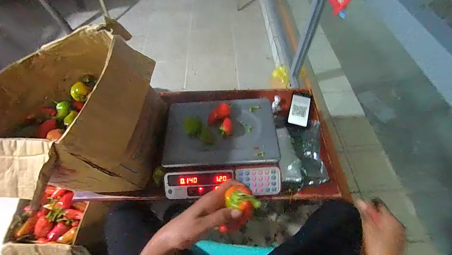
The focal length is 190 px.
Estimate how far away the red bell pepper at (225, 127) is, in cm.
57.8
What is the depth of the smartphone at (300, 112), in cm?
74.0
